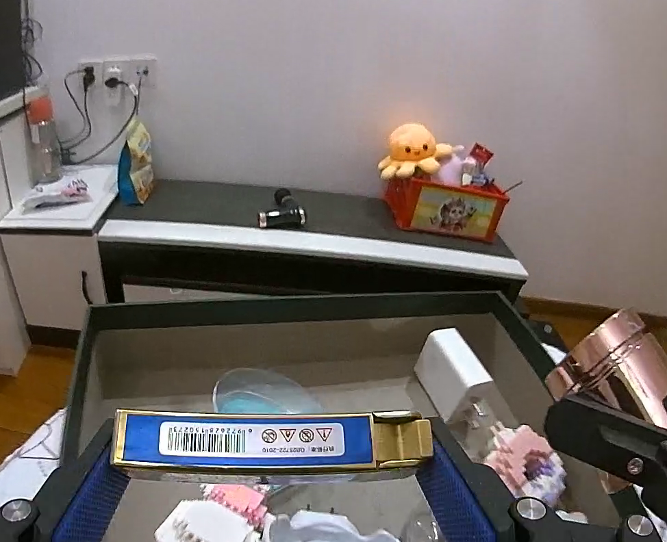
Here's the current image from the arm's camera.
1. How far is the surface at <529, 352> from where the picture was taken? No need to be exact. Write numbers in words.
twenty-seven centimetres
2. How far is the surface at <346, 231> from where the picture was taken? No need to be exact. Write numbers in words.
one hundred thirteen centimetres
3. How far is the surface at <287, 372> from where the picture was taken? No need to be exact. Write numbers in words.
twenty-seven centimetres
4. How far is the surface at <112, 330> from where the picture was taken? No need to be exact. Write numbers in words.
twenty-two centimetres
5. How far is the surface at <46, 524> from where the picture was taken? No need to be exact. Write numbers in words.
six centimetres
